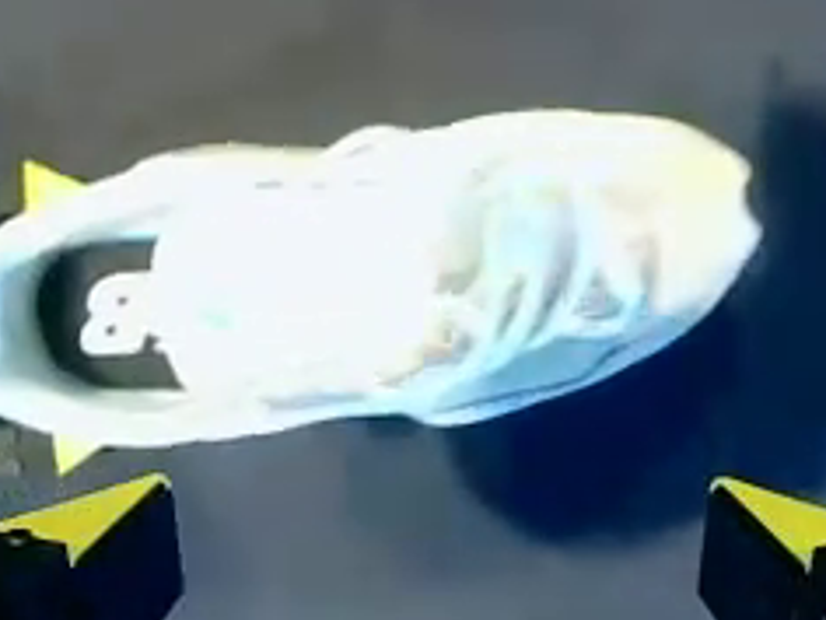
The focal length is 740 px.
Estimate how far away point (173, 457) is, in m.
0.293
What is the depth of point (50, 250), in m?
0.231
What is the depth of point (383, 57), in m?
0.305
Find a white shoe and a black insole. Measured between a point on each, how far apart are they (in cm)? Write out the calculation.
White shoe: at (470, 271), depth: about 20.5 cm
Black insole: at (89, 327), depth: about 25.5 cm
Offset in the image plane: about 14.4 cm
Depth offset = 25.5 - 20.5 = 5.0 cm
Total distance = sqrt(offset in the image plane^2 + depth offset^2) = sqrt(14.4^2 + 5.0^2) = 15.2 cm
